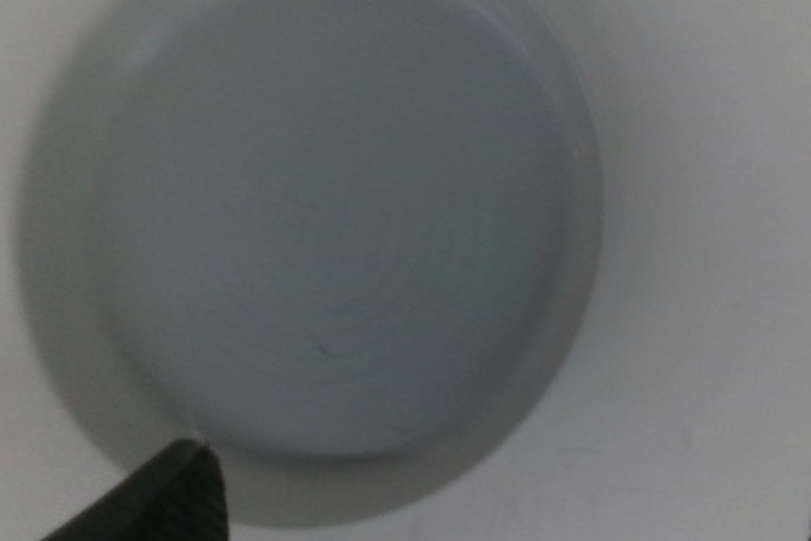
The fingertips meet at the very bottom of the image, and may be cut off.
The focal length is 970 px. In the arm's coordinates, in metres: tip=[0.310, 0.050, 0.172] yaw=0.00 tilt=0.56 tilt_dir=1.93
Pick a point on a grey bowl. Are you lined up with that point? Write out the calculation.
Grey bowl: pixel (318, 217)
Where the gripper would land: (612, 465)
Error right in the image: about -0.089 m
Error up in the image: about 0.074 m
Image right, in the arm's axes = (cos(yaw), sin(yaw)) = (cos(0.00), sin(0.00)) = (1.000, 0.000)
Image up, in the arm's axes = (-sin(yaw), cos(yaw)) = (0.000, 1.000)
Move = error right * image right + error up * image up = -0.089 * (1.000, 0.000) + 0.074 * (0.000, 1.000) = (-0.089, 0.074) m
Goal = tip + move = (0.310, 0.050) + (-0.089, 0.074) = (0.221, 0.124) m
Length of the move = sqrt((-0.089)^2 + 0.074^2) = 0.116 m
Lined up (within 0.02 m)? 0.116 >= 0.02, so no
